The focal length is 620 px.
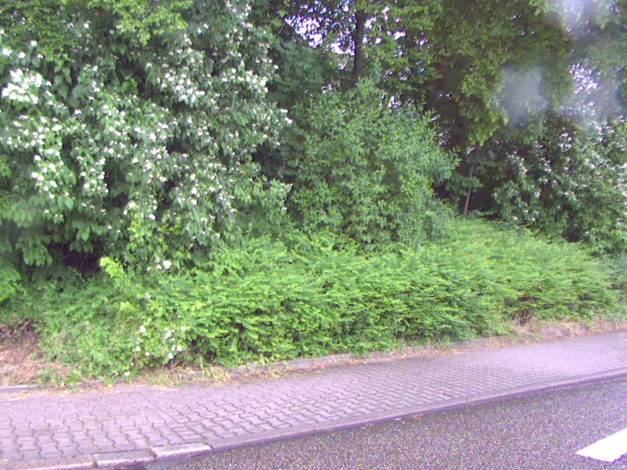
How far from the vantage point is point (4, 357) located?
19.6 feet

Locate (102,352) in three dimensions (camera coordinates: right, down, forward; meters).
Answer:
(-2.20, 1.19, 6.23)

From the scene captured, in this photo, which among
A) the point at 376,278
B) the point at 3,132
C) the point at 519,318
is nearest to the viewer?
the point at 3,132

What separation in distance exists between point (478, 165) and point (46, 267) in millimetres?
9886

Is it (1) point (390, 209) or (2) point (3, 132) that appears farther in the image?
(1) point (390, 209)

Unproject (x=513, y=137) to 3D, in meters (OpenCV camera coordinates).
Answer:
(4.28, -2.03, 14.75)

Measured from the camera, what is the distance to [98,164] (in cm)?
636

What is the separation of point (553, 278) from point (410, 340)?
343 centimetres

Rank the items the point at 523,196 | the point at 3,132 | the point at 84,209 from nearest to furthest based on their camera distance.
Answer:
the point at 3,132 < the point at 84,209 < the point at 523,196

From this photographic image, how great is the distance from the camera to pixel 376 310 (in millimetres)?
8309

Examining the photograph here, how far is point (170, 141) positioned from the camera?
731 centimetres

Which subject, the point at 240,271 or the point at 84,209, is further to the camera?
the point at 240,271

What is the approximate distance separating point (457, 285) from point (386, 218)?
1.35 m

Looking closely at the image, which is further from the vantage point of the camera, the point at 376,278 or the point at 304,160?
the point at 304,160

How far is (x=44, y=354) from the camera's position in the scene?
6.21m

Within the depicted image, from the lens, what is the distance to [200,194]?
7217 mm

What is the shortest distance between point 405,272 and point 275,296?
2184 millimetres

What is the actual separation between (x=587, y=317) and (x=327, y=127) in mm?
5951

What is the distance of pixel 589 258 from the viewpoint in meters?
13.8

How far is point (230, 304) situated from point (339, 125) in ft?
15.4

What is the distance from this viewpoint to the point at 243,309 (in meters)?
7.20

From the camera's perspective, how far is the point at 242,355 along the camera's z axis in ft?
23.9

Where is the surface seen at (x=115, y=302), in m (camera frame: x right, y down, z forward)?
(-2.14, 0.70, 6.51)
